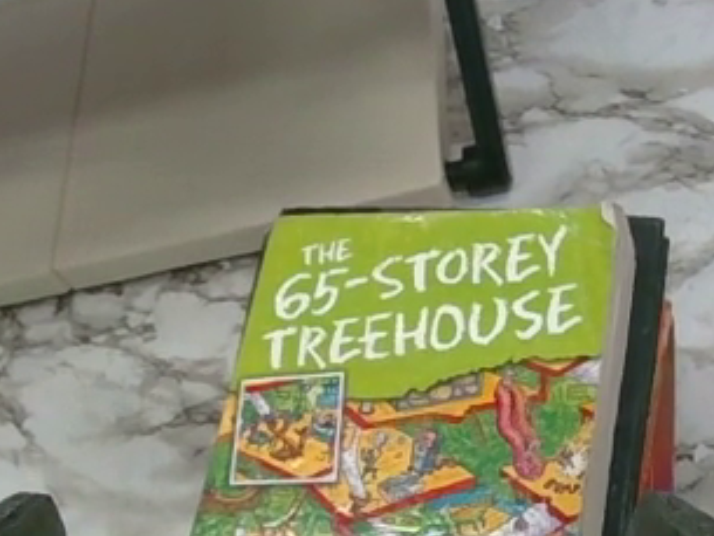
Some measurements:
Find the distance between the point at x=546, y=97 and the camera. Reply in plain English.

I'd say 0.558 metres.

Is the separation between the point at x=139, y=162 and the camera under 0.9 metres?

yes

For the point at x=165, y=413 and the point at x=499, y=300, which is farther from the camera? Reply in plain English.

The point at x=165, y=413, it's more distant.

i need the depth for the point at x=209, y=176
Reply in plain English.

Roughly 0.577 metres.

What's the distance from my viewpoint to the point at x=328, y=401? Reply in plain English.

0.335 metres from the camera.

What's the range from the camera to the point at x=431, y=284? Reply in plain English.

Roughly 0.342 metres.

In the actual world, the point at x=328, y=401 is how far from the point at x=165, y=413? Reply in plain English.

I'd say 0.230 metres.

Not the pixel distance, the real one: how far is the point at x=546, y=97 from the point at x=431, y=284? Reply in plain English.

They're about 0.249 metres apart.

